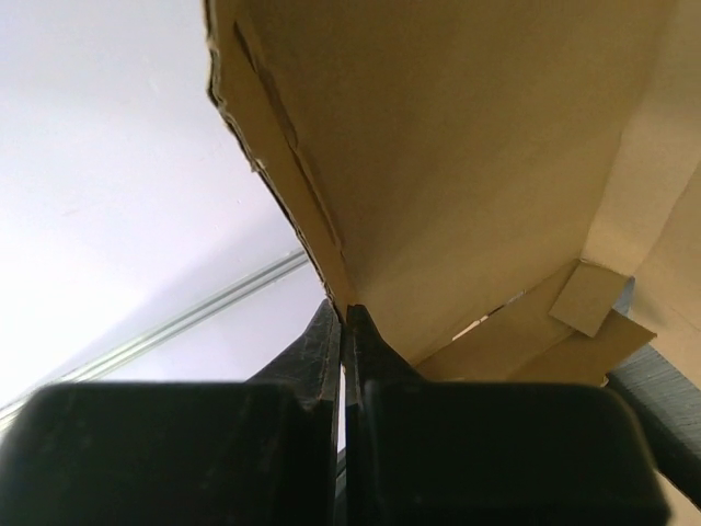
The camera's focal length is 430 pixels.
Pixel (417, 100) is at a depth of 0.113 meters.
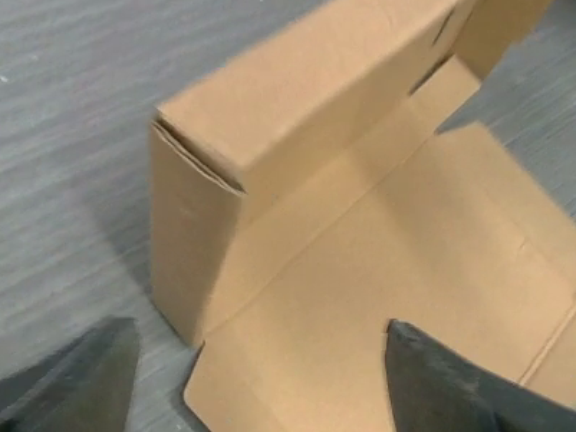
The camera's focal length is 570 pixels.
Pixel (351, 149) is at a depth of 0.323 meters.
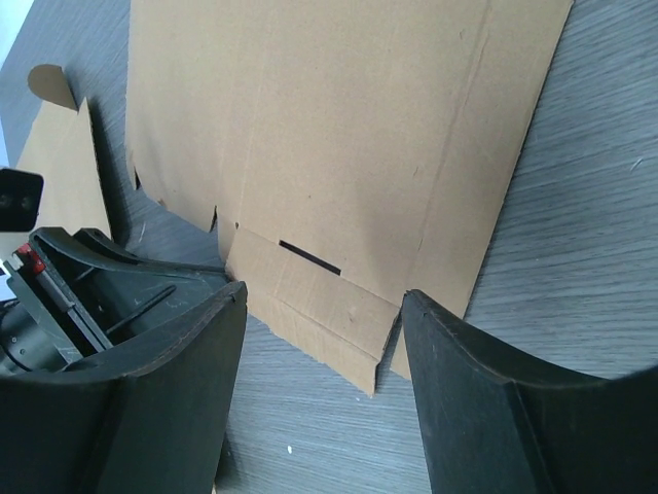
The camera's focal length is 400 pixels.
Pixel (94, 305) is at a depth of 0.239 meters.
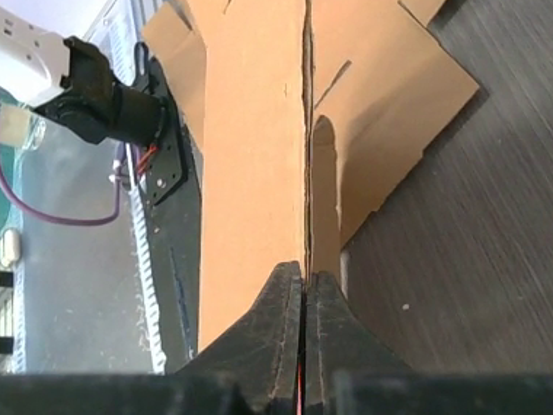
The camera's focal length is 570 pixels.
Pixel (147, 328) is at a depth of 0.634 meters.
